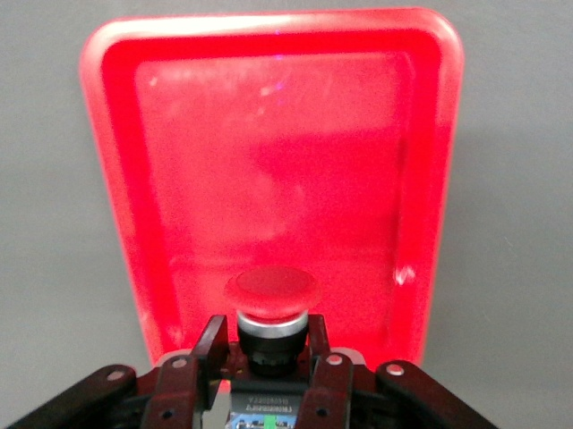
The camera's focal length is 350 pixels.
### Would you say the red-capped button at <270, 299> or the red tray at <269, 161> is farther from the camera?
red tray

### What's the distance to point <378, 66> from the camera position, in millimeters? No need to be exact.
265

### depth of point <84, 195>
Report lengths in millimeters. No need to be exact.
305

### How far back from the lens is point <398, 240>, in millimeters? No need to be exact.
322

